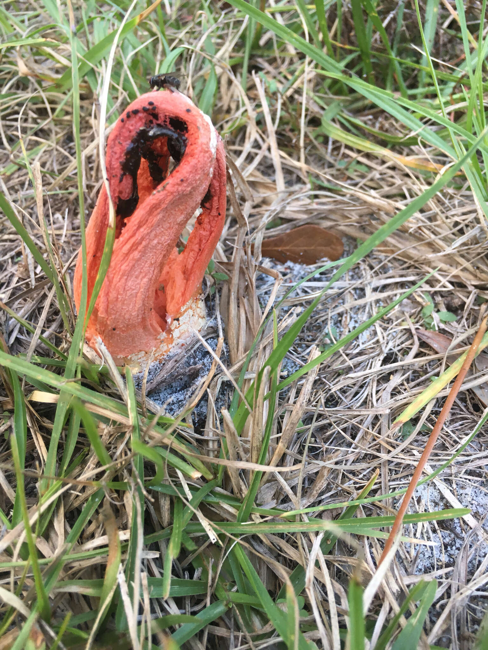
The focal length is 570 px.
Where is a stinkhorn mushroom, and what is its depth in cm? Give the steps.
Pixel: (155, 225)
Edge pixels: (132, 360), (177, 91)
Span in pixels = √((177 - 132)² + (360 - 91)²) = 273 px
Actual span ≈ 9.1 cm
Depth = focal length × actual span / span in pixels = 570 × 9.1 / 273 = 19.0 cm
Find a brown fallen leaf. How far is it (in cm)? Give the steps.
Pixel: (303, 245)
Edge pixels: (261, 248), (342, 244)
Span in pixels = √((342 - 261)² + (248 - 244)²) = 81 px
Actual span ≈ 3.9 cm
Depth = focal length × actual span / span in pixels = 570 × 3.9 / 81 = 27.4 cm
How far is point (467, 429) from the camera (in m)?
0.224
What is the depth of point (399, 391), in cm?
23.7
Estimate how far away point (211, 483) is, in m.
0.190
